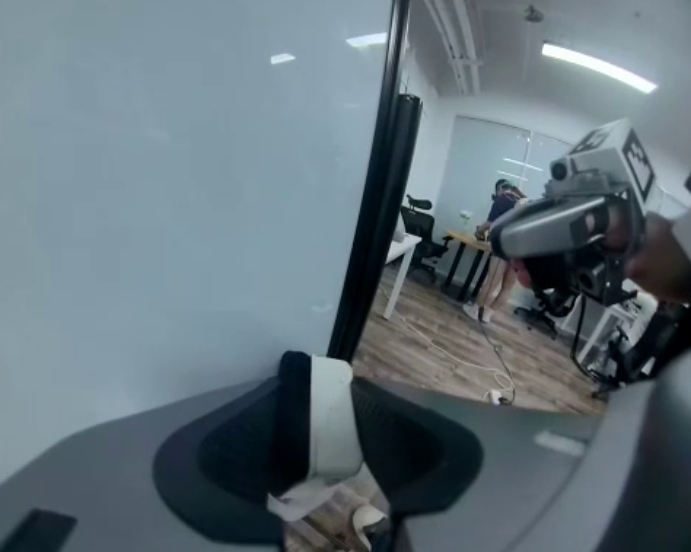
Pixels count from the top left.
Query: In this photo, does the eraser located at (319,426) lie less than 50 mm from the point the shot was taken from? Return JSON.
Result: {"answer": false}
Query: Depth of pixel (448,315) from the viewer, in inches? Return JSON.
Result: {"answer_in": 85.1}
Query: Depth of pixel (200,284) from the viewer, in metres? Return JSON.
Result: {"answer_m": 0.067}
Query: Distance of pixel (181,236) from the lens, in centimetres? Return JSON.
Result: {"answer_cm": 5.4}
